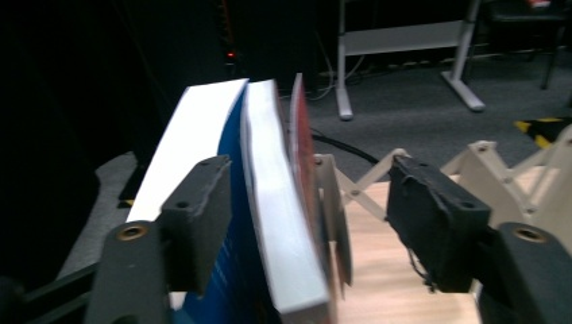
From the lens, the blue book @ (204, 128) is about 0.16 m away.
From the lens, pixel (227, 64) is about 1.87 m away.
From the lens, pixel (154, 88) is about 1.33 m away.
